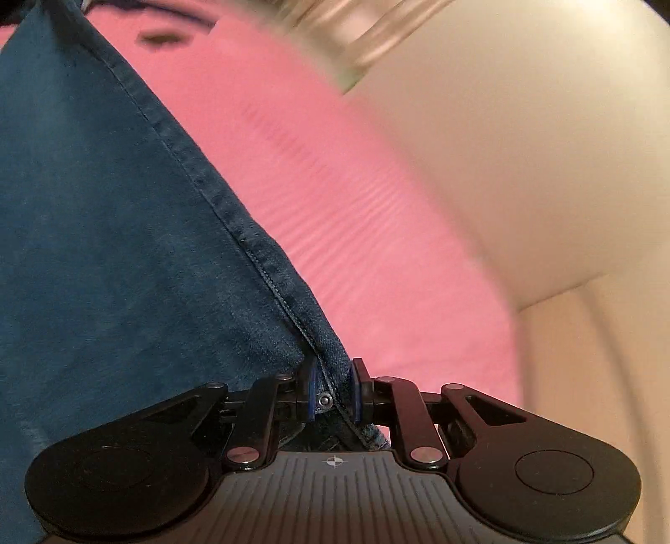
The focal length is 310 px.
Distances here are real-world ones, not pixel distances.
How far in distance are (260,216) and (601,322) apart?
102.3 cm

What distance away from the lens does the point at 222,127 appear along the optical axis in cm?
40.4

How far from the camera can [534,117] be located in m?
0.836

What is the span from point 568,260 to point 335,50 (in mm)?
1775

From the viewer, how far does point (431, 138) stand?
1.053 metres

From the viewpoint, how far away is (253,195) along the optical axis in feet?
1.226

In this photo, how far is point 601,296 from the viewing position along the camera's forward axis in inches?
32.27

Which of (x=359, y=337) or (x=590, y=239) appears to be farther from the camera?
(x=590, y=239)

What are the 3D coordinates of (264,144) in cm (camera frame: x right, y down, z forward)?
(-11.3, -23.2, 45.1)

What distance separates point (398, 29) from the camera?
135.2 cm

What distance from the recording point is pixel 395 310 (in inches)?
18.23

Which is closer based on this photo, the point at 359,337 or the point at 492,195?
the point at 359,337

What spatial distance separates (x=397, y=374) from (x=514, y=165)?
0.987 m

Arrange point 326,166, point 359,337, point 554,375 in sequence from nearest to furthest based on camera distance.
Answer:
point 359,337, point 326,166, point 554,375

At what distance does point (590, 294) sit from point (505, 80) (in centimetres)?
84.2

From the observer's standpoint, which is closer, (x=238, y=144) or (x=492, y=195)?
(x=238, y=144)

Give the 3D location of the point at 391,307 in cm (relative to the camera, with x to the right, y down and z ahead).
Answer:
(8.2, 2.4, 45.9)

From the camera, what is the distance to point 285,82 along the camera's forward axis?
67.4 cm

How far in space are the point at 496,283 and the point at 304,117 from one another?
85.7 centimetres

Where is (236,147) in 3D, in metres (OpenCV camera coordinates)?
(-0.143, -0.207, 0.402)

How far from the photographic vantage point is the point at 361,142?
0.778 metres

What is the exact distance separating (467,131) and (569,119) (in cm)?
41.6

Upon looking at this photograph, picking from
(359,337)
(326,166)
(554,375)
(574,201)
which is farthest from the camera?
(574,201)
